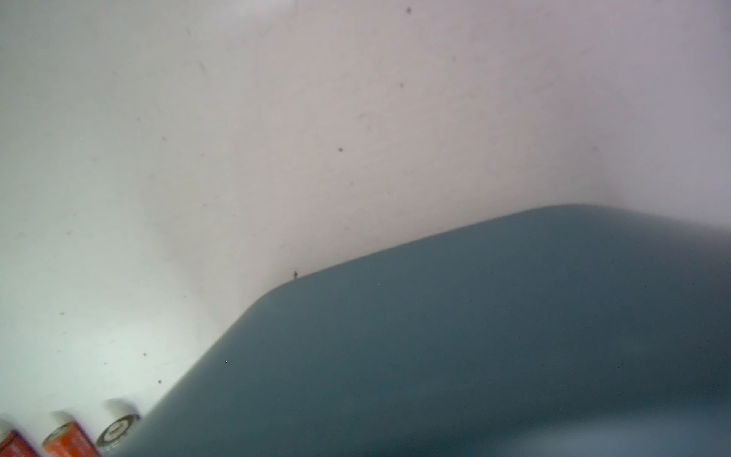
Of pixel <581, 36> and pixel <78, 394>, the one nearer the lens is pixel <581, 36>.
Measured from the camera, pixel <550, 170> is 2.8 inches away.
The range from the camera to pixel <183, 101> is 2.8 inches.
